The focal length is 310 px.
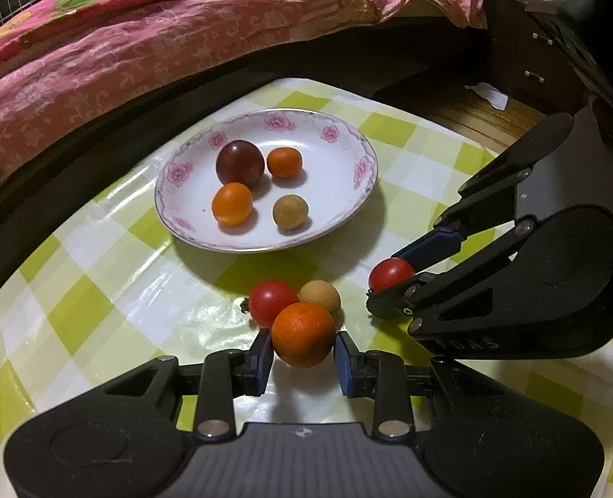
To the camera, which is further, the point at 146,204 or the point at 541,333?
the point at 146,204

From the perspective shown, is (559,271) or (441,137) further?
(441,137)

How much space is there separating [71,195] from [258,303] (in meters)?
0.257

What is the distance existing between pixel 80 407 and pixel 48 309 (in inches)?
8.69

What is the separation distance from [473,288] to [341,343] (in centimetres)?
6.3

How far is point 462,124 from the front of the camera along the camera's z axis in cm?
86.3

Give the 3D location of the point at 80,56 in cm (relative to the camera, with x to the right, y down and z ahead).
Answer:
(-23.7, -20.9, 20.8)

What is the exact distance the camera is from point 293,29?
0.372 m

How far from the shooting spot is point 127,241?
0.238 m

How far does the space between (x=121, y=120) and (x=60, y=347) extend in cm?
24.2

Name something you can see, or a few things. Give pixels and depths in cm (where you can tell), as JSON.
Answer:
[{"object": "pink quilt", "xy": [135, 41], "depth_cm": 24.1}, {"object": "dark red fruit", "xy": [240, 163], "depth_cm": 23.8}, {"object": "large orange", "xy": [302, 333], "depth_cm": 13.9}, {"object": "dark cabinet", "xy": [548, 62]}, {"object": "red tomato", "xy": [271, 301], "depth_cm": 17.4}, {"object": "tan round fruit", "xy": [320, 295], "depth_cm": 18.1}]

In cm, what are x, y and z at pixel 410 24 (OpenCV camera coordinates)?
(25.5, -55.5, 57.2)

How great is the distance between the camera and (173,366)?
8.5 centimetres

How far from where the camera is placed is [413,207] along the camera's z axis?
0.247 metres

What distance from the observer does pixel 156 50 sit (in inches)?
10.29

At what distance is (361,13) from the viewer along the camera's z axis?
1.433ft

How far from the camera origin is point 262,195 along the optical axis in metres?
0.255

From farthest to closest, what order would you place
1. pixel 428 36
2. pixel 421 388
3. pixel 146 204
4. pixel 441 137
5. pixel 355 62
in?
pixel 428 36
pixel 355 62
pixel 441 137
pixel 146 204
pixel 421 388
